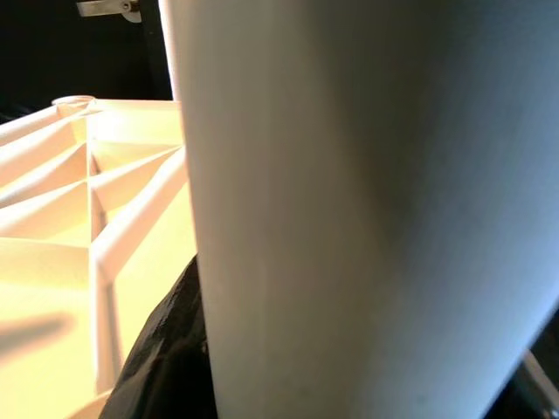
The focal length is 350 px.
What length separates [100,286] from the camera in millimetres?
171

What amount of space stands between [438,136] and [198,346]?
0.051 meters

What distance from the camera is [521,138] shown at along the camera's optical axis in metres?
0.041

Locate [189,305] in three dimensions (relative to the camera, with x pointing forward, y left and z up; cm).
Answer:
(6.7, 1.7, -1.9)

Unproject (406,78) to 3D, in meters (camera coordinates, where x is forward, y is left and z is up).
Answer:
(0.040, -0.014, 0.014)

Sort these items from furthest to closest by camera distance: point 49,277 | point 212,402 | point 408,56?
point 49,277
point 212,402
point 408,56

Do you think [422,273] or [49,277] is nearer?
[422,273]

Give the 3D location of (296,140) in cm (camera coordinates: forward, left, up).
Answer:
(4.4, -0.2, 0.8)

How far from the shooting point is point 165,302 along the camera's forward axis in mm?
68

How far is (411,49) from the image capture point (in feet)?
0.127

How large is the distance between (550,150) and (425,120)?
0.016m

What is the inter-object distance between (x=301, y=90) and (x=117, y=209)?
228 millimetres

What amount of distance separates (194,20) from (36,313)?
0.169 meters

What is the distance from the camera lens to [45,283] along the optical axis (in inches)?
7.03

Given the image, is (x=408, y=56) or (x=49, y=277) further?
(x=49, y=277)

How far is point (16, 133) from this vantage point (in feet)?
1.204

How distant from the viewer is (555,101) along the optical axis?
40 millimetres

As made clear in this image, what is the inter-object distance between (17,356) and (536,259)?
0.556 ft

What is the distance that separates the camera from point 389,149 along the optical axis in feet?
0.139

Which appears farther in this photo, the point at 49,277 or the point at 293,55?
the point at 49,277

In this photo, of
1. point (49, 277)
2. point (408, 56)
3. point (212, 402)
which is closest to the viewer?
point (408, 56)

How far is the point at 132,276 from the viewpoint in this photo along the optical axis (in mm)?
180
